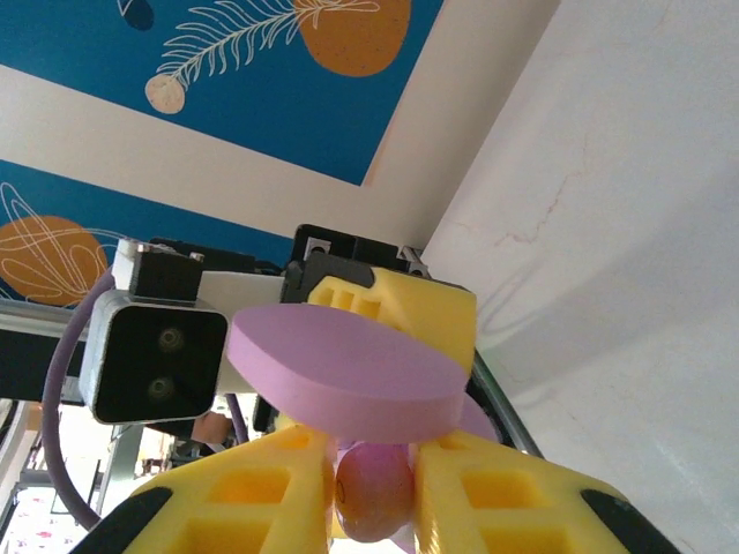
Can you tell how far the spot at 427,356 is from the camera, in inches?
3.7 inches or so.
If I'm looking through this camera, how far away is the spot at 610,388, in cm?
Its depth is about 40.9 centimetres.
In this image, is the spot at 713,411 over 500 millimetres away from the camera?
no
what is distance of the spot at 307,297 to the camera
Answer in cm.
I'd say 15.8 centimetres.
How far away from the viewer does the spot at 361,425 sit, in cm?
Somewhere near 7.1 centimetres.
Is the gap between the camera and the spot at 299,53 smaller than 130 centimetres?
yes
